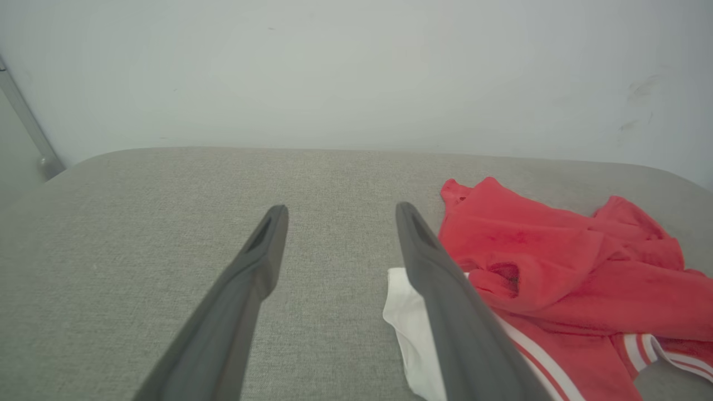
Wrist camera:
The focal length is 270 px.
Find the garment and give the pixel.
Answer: (557, 262)
